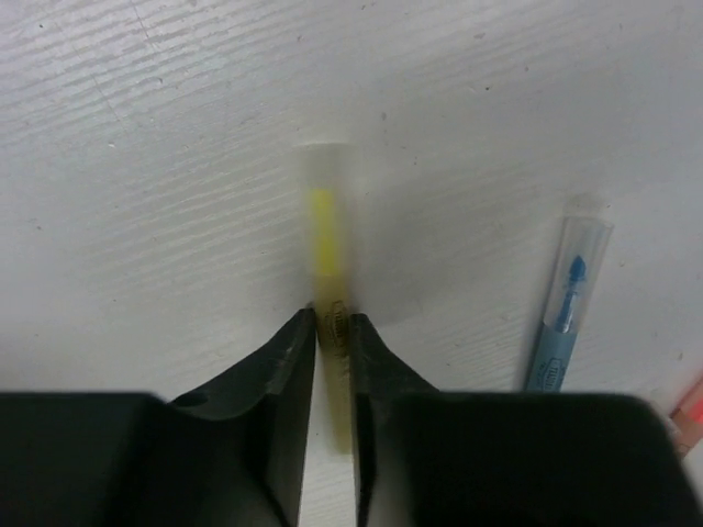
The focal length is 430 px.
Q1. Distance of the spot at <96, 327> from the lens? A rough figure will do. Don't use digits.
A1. one hundred forty-six millimetres

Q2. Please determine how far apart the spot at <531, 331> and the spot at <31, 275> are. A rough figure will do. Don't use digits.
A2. one hundred seventy-one millimetres

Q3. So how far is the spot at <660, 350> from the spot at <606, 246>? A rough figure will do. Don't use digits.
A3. fifty-four millimetres

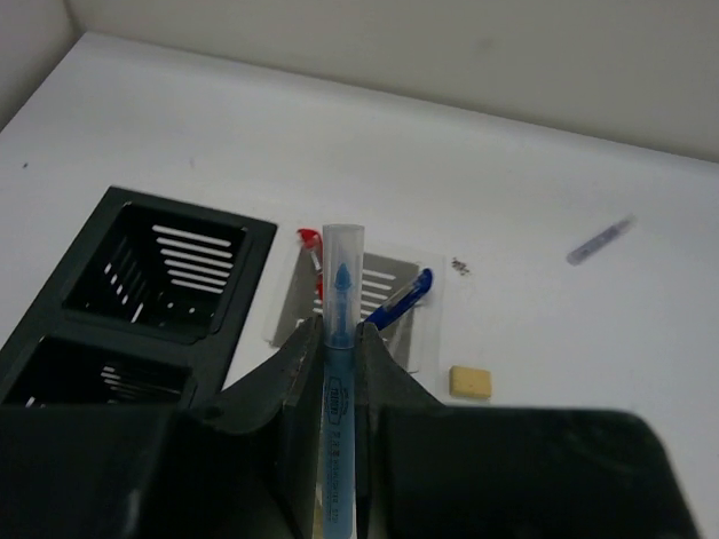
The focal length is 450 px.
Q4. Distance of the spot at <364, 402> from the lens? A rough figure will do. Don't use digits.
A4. eighty-one millimetres

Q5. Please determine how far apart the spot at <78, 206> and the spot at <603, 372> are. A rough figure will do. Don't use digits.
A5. five hundred eleven millimetres

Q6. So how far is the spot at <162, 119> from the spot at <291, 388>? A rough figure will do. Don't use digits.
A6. four hundred ninety-nine millimetres

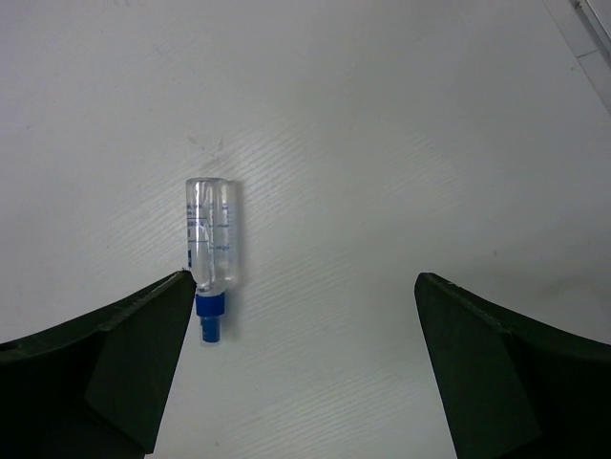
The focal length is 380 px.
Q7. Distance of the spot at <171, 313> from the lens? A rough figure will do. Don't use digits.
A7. one hundred twenty-eight millimetres

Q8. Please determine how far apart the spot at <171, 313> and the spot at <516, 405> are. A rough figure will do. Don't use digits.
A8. one hundred two millimetres

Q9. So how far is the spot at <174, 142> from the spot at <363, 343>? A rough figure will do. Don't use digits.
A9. two hundred twenty-four millimetres

